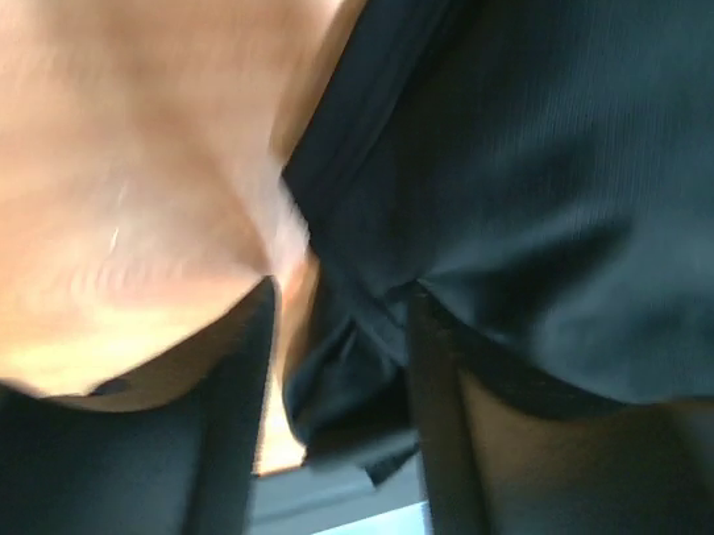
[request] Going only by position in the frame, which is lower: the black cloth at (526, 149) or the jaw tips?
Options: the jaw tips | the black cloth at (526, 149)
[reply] the jaw tips
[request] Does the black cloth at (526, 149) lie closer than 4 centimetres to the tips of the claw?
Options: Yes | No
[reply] No
